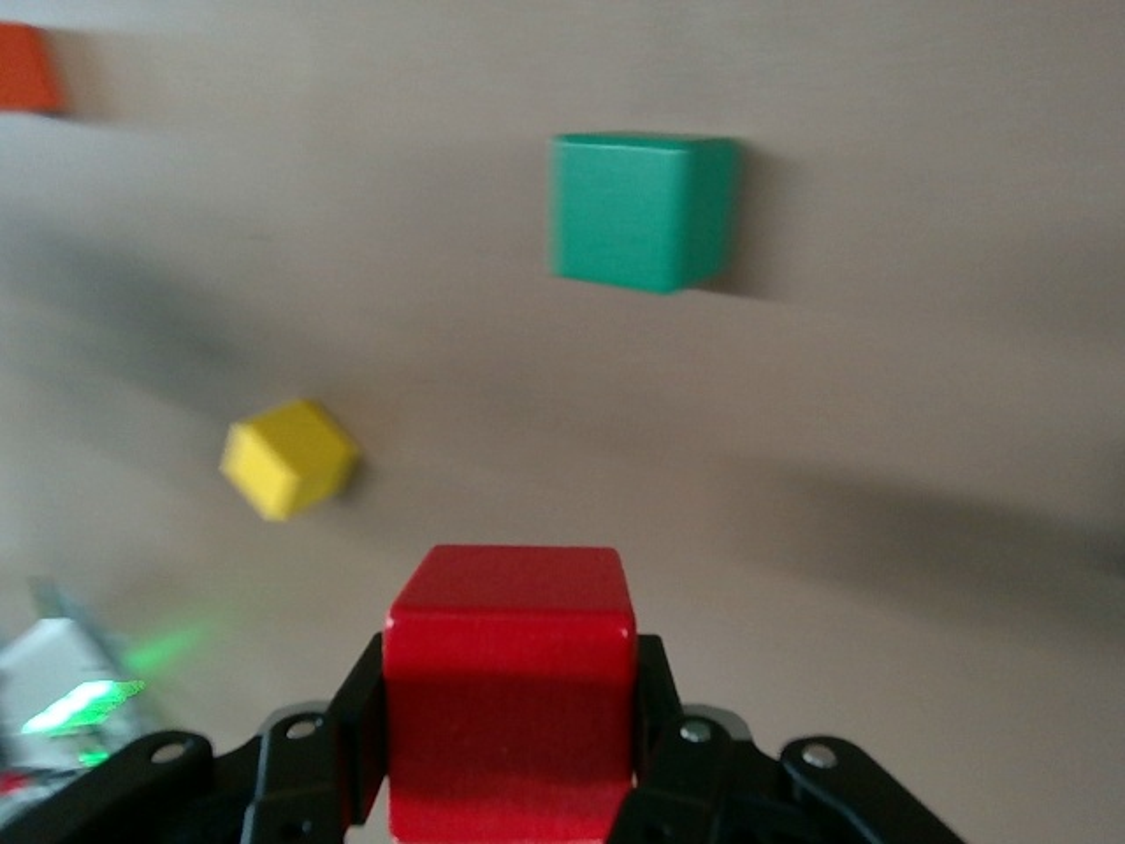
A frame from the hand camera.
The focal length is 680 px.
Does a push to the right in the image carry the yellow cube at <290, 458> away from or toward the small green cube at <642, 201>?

toward

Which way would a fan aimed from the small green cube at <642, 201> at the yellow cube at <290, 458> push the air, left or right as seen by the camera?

left

